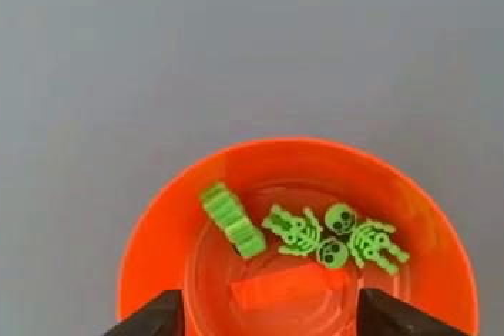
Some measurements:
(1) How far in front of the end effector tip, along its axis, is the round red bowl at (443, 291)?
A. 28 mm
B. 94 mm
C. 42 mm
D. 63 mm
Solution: C.
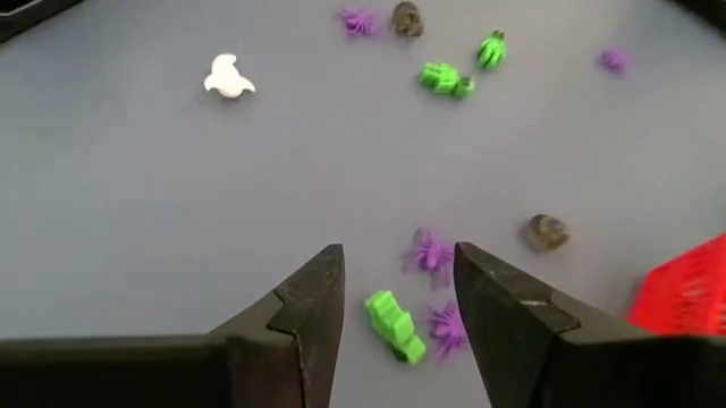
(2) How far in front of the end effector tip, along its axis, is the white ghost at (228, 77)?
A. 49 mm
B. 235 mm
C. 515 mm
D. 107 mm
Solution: D.
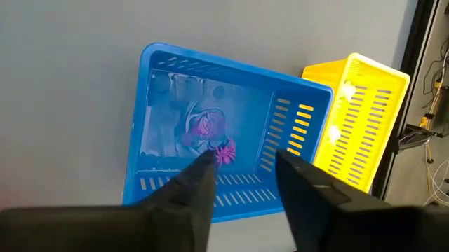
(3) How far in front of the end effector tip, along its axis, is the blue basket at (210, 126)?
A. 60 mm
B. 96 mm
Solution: B.
